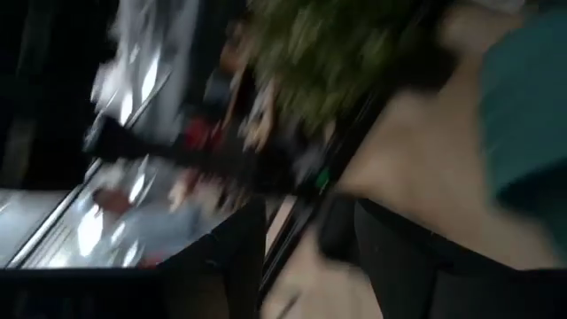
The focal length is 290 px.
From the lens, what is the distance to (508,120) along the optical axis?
6.79 inches

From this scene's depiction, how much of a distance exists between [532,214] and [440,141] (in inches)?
5.46

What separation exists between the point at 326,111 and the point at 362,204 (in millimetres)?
181

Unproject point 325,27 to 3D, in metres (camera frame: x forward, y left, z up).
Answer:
(0.224, -0.032, 0.105)

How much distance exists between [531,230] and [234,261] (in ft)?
0.712

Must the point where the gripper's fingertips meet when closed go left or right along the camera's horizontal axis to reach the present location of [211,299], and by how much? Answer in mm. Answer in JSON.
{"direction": "left", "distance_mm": 23}

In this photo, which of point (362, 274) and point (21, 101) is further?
point (362, 274)

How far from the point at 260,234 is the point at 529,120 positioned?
0.556 ft

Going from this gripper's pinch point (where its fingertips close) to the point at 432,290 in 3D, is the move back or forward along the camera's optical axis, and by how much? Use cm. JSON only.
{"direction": "back", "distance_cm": 5.0}

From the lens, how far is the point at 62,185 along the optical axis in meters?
0.184

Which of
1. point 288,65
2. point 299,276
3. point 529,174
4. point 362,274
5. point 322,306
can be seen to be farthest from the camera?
point 299,276

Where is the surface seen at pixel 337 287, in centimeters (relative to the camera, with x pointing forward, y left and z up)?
(40.0, -7.4, -17.6)

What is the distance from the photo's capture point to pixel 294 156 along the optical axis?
54.7cm

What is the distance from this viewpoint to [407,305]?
0.069 metres

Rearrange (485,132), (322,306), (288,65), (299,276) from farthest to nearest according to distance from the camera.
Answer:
(299,276), (322,306), (288,65), (485,132)

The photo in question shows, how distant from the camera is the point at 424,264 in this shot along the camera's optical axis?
0.203 ft

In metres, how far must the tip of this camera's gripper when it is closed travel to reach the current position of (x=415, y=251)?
0.048

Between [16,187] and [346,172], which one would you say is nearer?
[16,187]

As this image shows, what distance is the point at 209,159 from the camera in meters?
0.498

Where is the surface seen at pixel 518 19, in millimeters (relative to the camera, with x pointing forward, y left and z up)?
(242, -199, 122)

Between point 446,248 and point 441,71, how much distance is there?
29.6cm

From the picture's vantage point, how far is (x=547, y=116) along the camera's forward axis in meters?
0.154

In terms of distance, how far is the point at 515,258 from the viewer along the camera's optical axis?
0.632ft

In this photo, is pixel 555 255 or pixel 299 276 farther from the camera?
pixel 299 276

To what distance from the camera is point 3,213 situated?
2828 mm

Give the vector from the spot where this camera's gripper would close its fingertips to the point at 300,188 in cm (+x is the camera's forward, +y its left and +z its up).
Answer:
(41.6, -1.8, -2.9)

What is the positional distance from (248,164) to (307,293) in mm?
244
